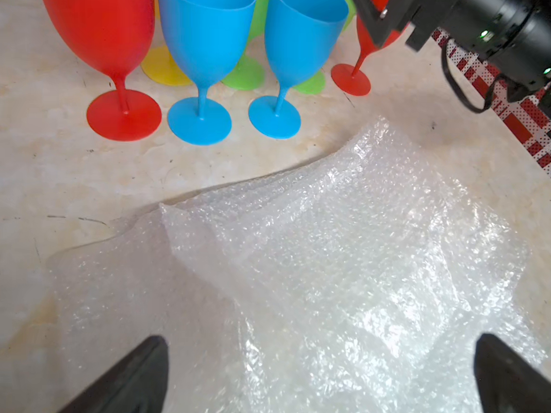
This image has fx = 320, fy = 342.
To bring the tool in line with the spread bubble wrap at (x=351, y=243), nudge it right.
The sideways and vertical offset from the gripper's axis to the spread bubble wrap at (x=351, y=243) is 0.037 metres right and 0.143 metres down.
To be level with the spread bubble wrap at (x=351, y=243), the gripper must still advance 0.224 metres.
